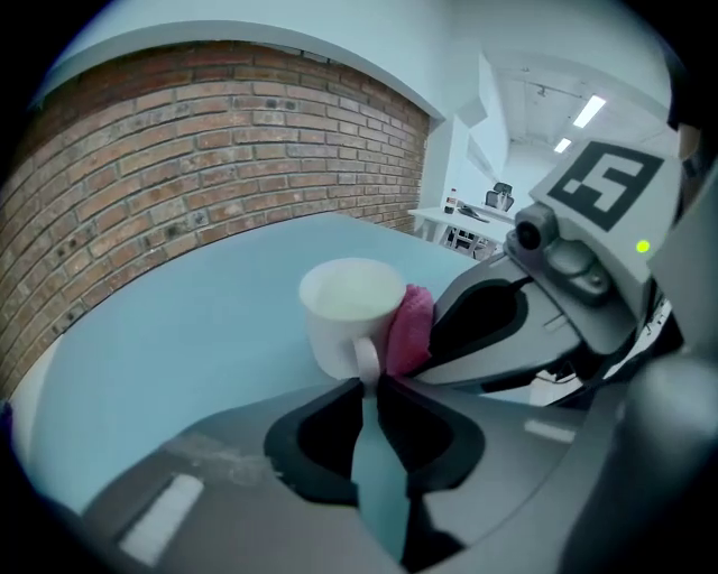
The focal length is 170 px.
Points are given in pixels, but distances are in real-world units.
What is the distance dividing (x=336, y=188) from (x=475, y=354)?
816 mm

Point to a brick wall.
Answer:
(168, 168)

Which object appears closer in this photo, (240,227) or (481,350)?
(481,350)

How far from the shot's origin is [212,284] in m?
0.269

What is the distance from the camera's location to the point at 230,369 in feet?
0.490

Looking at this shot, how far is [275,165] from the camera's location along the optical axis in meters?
0.468

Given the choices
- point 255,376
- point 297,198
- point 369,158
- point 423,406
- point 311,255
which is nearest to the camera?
point 423,406

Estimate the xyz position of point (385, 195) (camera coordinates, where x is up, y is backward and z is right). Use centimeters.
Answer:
(59.3, -93.7, 12.8)

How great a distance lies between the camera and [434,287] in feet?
0.958

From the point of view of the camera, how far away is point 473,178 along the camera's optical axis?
181.8 cm

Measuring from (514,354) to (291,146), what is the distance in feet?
2.508

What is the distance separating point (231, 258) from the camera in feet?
1.148

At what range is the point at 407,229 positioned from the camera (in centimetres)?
129.1

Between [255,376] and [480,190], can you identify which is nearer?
[255,376]

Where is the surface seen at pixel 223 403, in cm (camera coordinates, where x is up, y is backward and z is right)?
(-10.8, -12.0, -13.7)

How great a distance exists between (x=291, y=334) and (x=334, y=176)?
729 mm

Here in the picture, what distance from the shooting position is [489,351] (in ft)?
0.248

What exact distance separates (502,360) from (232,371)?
0.765ft
